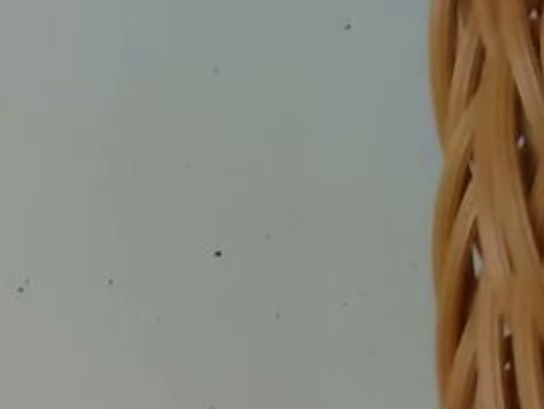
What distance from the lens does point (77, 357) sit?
0.856 feet

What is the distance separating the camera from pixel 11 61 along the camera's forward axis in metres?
0.265

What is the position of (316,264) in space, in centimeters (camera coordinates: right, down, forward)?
(1.0, 1.4, 28.6)

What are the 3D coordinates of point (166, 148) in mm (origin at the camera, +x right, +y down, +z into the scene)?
(-24, -12, 276)

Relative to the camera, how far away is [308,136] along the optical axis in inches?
11.44

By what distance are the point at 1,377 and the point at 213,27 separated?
0.093m

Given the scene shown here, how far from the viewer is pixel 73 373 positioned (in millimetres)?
260

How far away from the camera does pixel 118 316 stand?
0.266 metres

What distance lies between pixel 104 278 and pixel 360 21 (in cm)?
9.1

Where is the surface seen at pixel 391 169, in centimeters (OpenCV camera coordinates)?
(2.9, -0.8, 29.8)

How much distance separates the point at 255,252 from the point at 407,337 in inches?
1.68

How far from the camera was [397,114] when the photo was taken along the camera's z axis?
0.301m

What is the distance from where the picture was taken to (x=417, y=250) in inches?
11.72

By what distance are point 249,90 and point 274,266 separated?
41mm

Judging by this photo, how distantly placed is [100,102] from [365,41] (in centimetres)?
6.9

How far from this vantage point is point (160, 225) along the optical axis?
0.895 ft

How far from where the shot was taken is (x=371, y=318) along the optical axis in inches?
11.39

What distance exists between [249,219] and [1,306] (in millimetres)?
60
